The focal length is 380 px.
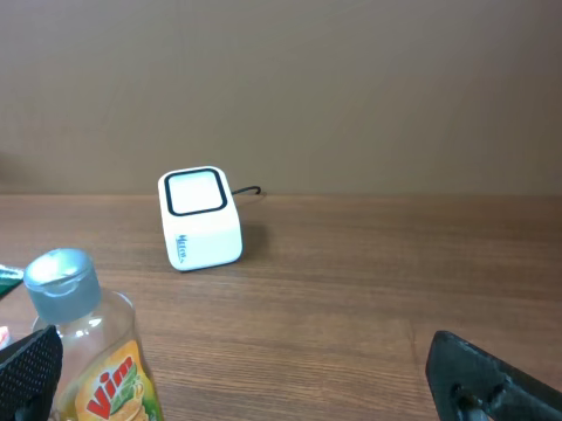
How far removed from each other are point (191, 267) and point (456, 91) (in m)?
0.426

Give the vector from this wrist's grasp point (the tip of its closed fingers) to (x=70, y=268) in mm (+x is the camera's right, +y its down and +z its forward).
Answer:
(-89, -7, 75)

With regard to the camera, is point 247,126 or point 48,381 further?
point 247,126

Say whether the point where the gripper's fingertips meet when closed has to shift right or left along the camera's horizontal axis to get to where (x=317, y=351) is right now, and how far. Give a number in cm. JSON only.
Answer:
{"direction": "right", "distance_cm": 4.1}

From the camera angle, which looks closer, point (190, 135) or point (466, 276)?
point (466, 276)

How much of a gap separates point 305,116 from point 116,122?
31.3 cm

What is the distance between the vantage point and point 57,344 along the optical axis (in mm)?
89

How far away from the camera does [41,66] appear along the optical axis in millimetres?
581

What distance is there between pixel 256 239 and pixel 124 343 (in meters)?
0.325

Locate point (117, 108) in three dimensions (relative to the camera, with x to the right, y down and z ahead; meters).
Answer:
(-0.269, -0.169, 0.602)

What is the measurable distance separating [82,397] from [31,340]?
12.3 centimetres

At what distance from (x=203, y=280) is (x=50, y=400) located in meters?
0.349

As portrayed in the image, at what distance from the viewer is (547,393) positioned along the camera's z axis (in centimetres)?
6.8

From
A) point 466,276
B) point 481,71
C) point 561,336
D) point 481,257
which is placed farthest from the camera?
point 481,71

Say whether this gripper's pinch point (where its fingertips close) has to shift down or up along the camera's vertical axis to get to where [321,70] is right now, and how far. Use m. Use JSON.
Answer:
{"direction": "up", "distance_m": 0.233}

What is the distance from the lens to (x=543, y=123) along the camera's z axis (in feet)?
1.806

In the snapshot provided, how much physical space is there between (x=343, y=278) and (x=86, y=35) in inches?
20.41

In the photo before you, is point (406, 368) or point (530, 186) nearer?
point (406, 368)

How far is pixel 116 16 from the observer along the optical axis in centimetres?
53.7

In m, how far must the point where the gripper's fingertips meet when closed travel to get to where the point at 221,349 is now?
0.263

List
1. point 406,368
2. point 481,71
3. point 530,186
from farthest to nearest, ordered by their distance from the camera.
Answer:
point 530,186 > point 481,71 > point 406,368

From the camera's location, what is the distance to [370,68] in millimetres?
538

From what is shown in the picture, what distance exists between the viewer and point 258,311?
1.248 ft

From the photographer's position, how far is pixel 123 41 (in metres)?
0.552

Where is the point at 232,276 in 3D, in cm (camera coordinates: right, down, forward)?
(-5.7, 7.6, 43.5)

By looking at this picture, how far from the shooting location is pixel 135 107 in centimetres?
59.8

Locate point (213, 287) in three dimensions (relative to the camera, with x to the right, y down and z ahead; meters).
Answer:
(-0.075, 0.085, 0.417)
